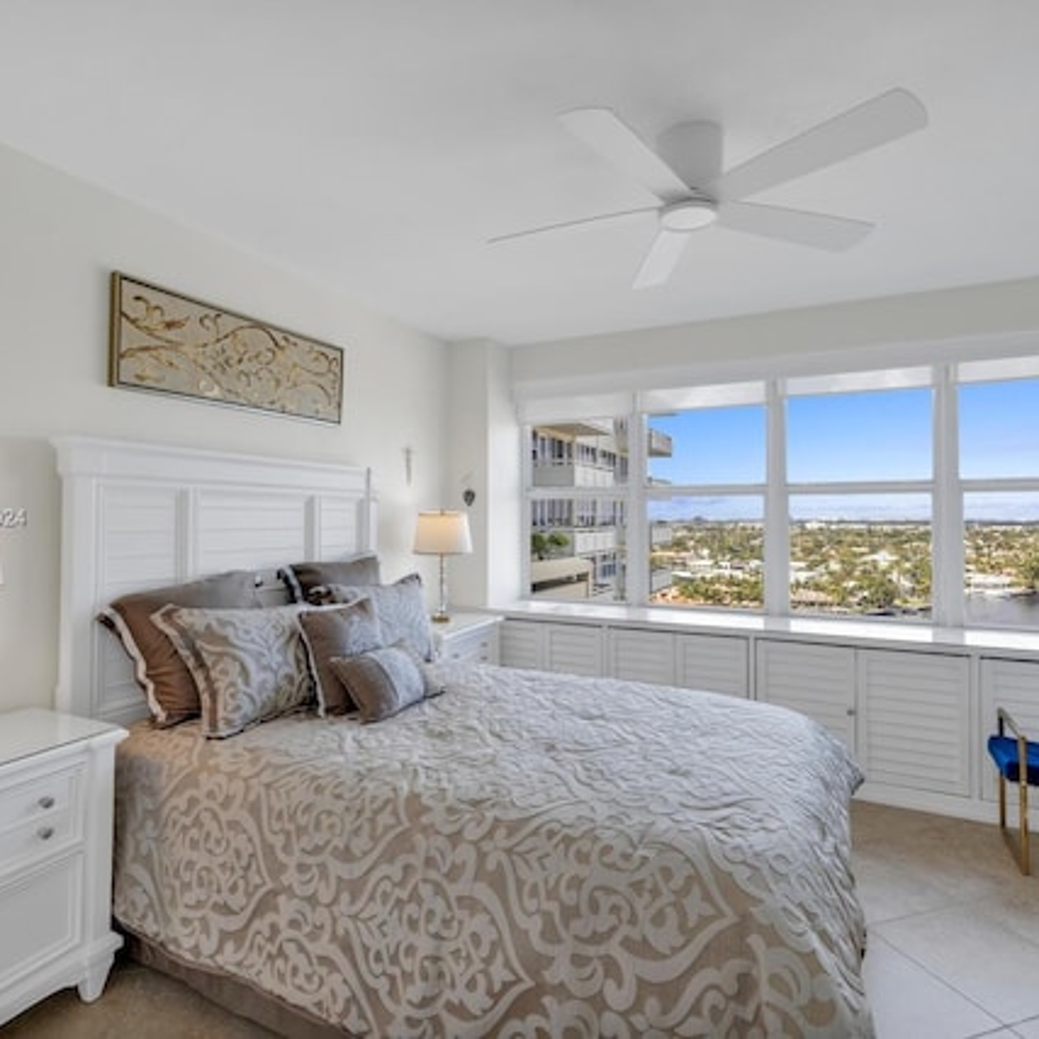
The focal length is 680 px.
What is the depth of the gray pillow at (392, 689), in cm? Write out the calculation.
Endpoints: (350, 703), (428, 664)
True size ≈ 29.7 cm
Size in pixels = sqrt((428 - 350)^2 + (703 - 664)^2) = 87 px
Distance from the camera = focal length * true size / size in pixels = 680 * 29.7 / 87 = 232.1 cm
